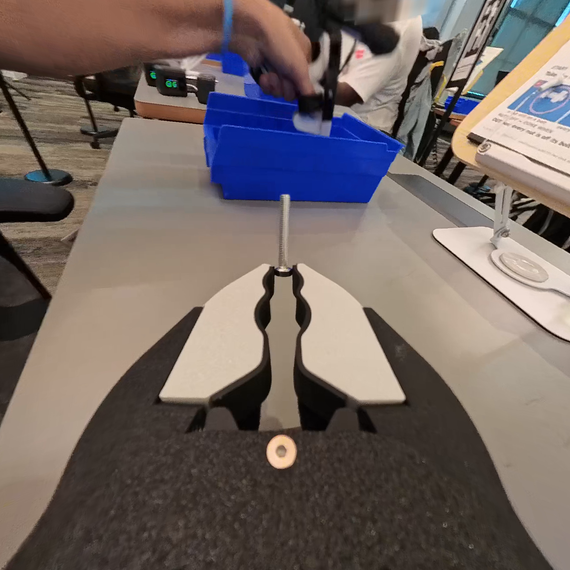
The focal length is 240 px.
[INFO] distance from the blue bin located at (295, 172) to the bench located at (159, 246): 0.219 meters
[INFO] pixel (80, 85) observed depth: 1.662 meters
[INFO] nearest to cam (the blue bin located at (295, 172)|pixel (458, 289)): pixel (458, 289)
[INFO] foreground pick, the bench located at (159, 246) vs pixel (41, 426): pixel (41, 426)
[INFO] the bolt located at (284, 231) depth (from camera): 0.135 meters
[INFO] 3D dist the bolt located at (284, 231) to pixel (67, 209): 0.361 meters
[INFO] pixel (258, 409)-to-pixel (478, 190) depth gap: 2.724 meters
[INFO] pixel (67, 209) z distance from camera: 0.328 meters
